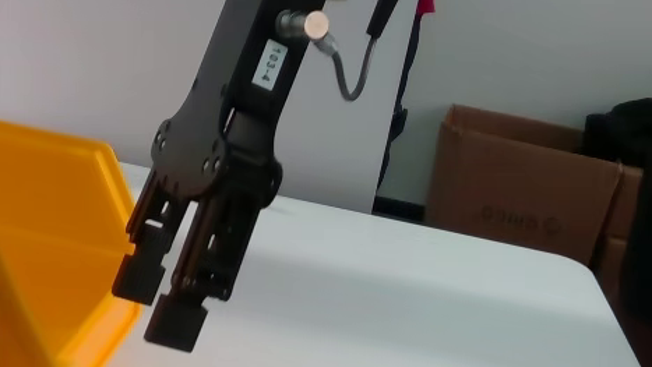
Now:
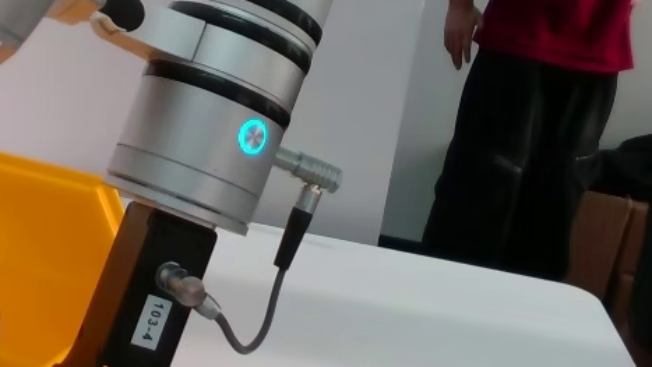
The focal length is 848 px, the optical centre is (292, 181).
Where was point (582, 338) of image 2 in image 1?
[573, 310]
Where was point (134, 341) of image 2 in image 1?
moved
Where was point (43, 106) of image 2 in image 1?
[34, 67]
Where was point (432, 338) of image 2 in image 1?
[424, 309]
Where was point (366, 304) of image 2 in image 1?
[359, 275]
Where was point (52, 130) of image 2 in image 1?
[43, 92]
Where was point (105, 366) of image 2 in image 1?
moved
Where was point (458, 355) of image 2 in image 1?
[450, 327]
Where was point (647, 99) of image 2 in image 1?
[640, 64]
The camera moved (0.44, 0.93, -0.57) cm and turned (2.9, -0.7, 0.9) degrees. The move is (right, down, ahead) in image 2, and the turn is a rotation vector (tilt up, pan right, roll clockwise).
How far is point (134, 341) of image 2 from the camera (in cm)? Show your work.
Same point in image 1: it moved, so can't triangulate
Estimated depth ~ 28.2 cm
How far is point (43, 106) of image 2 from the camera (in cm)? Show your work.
Same point in image 1: (34, 67)
Lens distortion: small
Without the rotation = (34, 67) rotated by (-2.9, 0.7, -0.9) degrees = (45, 115)
Disparity in y = 115 - 106 = 9 px, too small to triangulate
Estimated depth ~ 82.5 cm
